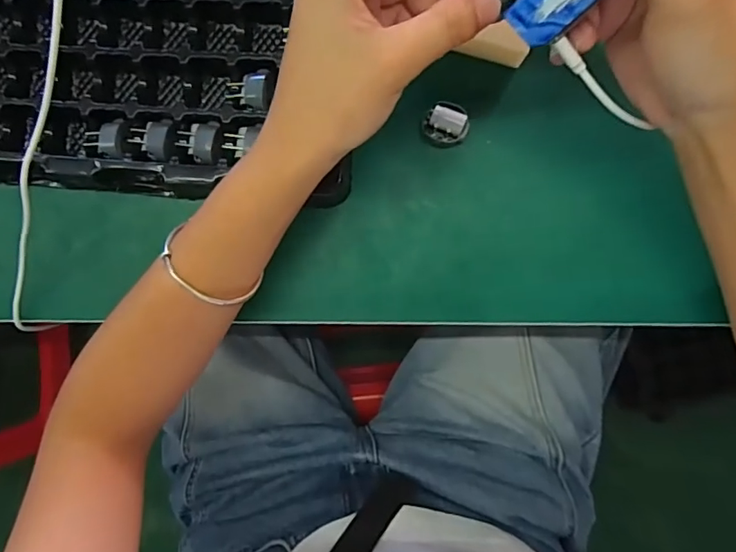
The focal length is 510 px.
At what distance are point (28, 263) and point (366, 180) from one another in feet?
0.796

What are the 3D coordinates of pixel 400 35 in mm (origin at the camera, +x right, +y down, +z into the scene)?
(14, -106, 220)

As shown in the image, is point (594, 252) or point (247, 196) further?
point (594, 252)

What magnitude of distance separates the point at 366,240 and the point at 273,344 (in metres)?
0.229

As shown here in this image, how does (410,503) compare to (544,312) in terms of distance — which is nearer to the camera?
(544,312)

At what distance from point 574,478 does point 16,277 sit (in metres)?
0.490

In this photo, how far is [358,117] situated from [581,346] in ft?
1.182

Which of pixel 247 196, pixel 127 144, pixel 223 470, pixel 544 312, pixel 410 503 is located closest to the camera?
pixel 247 196

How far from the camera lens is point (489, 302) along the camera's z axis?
351 millimetres

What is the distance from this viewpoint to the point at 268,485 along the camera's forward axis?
18.04 inches

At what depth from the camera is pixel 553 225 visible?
1.130 feet

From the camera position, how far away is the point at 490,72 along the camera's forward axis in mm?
339

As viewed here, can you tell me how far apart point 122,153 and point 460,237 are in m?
0.233

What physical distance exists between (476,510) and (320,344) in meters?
0.232

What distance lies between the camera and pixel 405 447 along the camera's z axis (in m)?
0.463

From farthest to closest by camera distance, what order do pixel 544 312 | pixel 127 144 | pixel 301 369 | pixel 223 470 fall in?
pixel 301 369 → pixel 223 470 → pixel 544 312 → pixel 127 144

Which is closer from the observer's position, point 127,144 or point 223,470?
point 127,144

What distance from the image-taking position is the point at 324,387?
1.808 ft

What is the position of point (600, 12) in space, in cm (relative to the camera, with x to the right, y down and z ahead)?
(11.8, -13.6, 27.0)

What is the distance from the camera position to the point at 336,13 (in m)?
0.214

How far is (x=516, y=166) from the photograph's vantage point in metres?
0.339

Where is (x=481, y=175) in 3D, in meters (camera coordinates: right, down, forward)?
(0.072, -0.067, 0.340)

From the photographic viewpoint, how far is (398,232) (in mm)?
347
